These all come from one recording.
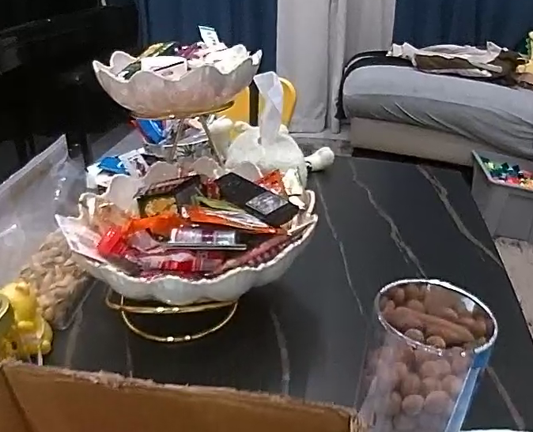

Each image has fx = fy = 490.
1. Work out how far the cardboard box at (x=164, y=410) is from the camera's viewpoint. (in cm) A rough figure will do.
27 cm.
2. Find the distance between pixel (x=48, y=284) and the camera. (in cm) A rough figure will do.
58 cm.
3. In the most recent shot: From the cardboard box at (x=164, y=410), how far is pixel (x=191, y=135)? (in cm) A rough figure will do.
71 cm.
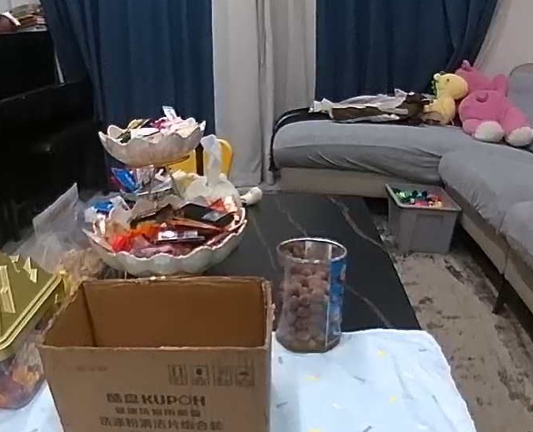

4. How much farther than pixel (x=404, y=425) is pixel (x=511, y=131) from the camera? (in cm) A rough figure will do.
173 cm.
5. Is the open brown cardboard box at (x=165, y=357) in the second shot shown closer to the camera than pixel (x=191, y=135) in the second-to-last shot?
Yes.
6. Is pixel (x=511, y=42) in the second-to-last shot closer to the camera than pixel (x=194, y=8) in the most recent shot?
Yes.
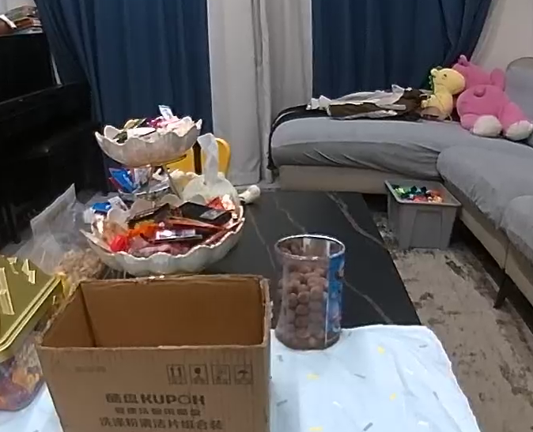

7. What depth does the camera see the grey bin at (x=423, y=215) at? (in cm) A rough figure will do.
194 cm.
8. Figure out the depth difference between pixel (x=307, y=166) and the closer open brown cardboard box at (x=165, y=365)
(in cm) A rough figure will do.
179 cm.
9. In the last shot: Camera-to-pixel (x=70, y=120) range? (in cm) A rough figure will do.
263 cm.
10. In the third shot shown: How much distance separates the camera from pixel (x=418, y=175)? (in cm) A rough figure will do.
216 cm.
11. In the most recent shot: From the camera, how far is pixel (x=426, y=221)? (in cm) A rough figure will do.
195 cm.
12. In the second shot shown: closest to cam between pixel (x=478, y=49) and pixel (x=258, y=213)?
Pixel (x=258, y=213).
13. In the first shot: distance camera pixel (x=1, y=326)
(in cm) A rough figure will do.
40 cm.
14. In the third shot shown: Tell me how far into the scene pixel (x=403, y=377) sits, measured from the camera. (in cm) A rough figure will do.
60 cm.
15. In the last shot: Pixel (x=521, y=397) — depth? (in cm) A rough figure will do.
111 cm.
